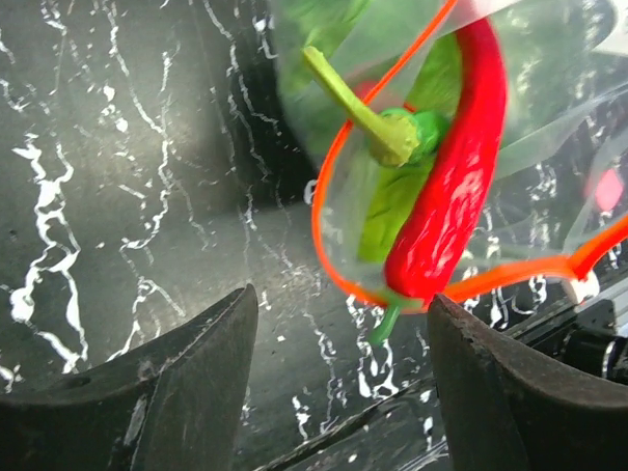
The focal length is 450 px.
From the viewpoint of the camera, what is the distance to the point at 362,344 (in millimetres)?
404

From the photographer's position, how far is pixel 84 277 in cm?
30.5

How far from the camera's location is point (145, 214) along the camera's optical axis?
32.0 centimetres

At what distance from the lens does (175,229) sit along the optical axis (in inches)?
12.97

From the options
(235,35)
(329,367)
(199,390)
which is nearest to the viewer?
(199,390)

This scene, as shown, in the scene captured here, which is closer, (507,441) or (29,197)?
(507,441)

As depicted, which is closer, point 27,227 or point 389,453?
point 27,227

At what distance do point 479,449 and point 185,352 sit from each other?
0.062m

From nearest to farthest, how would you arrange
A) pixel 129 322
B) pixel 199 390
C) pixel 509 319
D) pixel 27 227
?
pixel 199 390 < pixel 27 227 < pixel 129 322 < pixel 509 319

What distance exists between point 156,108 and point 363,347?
0.848ft

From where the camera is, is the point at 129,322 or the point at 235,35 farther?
the point at 235,35

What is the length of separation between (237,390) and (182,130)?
247 mm

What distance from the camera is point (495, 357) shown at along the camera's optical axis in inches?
3.32

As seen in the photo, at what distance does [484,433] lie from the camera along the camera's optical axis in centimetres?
8.2

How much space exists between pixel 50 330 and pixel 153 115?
0.157m

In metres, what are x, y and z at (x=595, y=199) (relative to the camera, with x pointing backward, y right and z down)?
(-0.553, 0.364, -0.047)

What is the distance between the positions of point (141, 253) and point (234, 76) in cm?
14.7

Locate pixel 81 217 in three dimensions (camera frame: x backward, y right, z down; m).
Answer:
(-0.304, -0.151, -0.012)

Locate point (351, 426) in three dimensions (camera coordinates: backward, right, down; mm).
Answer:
(-401, 34, 174)

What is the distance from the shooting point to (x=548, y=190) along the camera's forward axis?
510 mm

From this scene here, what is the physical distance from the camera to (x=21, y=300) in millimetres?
290

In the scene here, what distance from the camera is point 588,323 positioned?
21.56 inches

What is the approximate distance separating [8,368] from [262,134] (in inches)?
9.07
